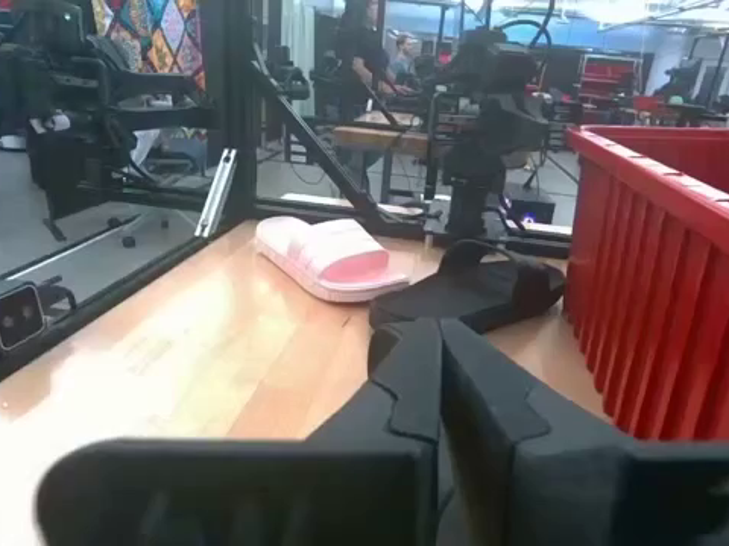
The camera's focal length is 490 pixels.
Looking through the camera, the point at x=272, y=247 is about 63cm away.
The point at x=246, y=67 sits 74cm from the camera.
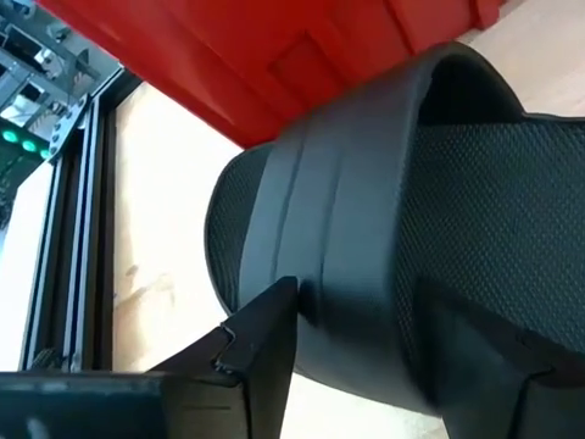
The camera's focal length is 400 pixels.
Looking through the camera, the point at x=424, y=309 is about 8cm away.
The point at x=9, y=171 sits 292cm from the camera.
